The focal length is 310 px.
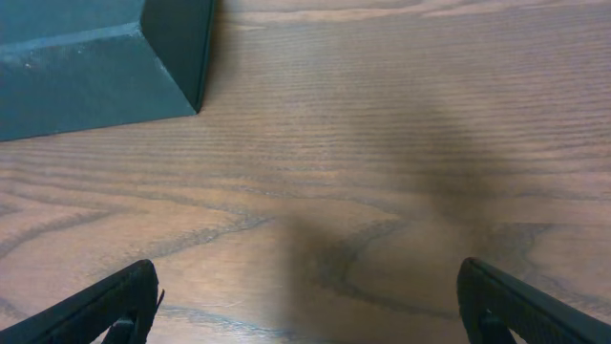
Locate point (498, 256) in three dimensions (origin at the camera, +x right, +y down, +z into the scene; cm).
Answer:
(10.7, 4.7, 16.8)

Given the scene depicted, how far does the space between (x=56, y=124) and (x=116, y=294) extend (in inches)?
9.28

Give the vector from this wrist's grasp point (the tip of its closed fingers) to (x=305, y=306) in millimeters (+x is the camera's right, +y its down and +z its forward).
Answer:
(2, 40, 76)

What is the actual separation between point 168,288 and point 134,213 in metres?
0.060

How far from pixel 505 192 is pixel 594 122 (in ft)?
0.260

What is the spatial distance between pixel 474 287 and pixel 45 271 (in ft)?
0.810

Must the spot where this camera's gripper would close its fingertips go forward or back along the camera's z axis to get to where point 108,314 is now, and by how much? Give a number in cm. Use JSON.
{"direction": "back", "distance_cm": 2.0}

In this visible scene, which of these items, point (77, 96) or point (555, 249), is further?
point (77, 96)

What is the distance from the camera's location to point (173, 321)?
0.577 ft

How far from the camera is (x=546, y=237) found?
0.556ft

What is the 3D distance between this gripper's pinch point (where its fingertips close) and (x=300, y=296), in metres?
0.086

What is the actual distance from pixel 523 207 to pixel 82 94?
29.6 centimetres

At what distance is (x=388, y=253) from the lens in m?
0.177

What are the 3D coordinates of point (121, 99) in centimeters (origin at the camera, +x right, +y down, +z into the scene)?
(-13.1, -5.1, 22.4)

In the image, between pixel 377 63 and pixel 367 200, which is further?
pixel 377 63

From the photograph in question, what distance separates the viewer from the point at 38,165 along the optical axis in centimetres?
24.3

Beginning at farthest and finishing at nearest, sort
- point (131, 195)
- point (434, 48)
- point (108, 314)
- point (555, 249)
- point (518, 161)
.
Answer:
point (434, 48)
point (131, 195)
point (518, 161)
point (555, 249)
point (108, 314)

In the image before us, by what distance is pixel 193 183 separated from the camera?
0.707 feet

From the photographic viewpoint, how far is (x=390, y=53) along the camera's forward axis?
0.807ft

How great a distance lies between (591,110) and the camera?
0.200 m

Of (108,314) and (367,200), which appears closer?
(108,314)

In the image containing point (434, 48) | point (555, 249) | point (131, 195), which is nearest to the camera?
point (555, 249)

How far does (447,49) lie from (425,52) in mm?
17

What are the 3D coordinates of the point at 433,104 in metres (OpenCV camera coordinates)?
(0.093, -0.047, 0.218)

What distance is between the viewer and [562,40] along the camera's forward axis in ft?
0.750

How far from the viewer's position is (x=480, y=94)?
217mm

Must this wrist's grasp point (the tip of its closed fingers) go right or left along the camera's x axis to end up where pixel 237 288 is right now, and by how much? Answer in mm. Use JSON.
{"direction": "left", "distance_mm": 38}
